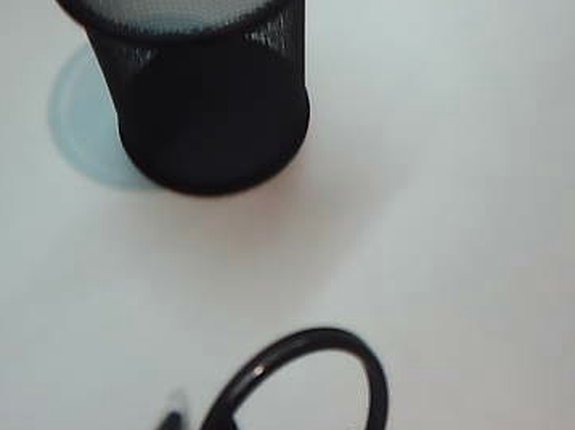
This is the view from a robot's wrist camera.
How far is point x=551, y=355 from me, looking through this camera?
About 26.9 centimetres.
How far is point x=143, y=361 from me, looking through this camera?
About 26.9 centimetres.
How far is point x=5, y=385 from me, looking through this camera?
About 26.6 centimetres.
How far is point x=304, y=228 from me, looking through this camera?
About 29.2 centimetres.
